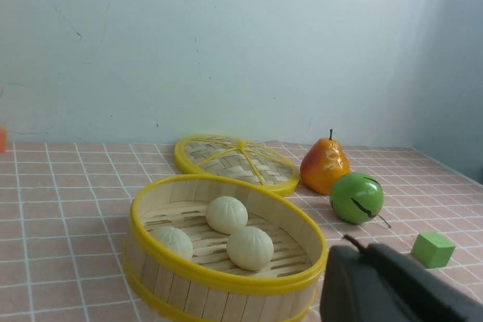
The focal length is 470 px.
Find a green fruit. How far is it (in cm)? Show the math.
Pixel: (356, 194)
Edges: (333, 209), (380, 186)
Size in pixels = sqrt((380 - 333)^2 + (209 - 186)^2) = 52 px
Actual size ≈ 7.6 cm
Distance from the camera = focal length * actual size / size in pixels = 470 * 7.6 / 52 = 68.7 cm
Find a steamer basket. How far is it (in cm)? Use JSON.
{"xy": [231, 302], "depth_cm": 44.7}
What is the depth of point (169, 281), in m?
0.457
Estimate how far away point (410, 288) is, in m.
0.095
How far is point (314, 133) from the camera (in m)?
1.056
